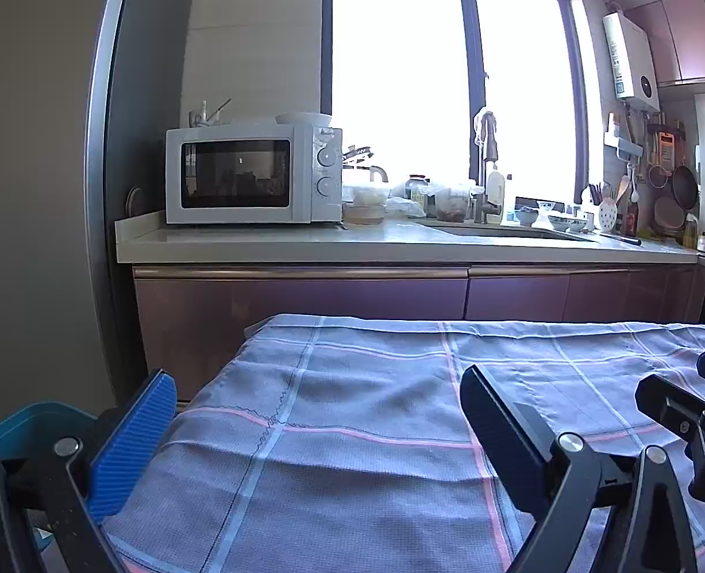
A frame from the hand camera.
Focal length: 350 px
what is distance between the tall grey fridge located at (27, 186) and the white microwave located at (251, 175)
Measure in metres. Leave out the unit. 0.526
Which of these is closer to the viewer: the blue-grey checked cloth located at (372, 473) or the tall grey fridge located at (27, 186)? blue-grey checked cloth
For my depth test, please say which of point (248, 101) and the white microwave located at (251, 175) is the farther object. point (248, 101)
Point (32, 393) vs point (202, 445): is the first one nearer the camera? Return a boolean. False
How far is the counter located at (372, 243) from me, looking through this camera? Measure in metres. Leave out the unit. 0.700
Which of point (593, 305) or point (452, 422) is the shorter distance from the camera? point (452, 422)
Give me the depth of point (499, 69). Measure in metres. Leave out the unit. 1.331
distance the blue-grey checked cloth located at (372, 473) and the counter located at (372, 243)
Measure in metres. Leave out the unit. 0.524
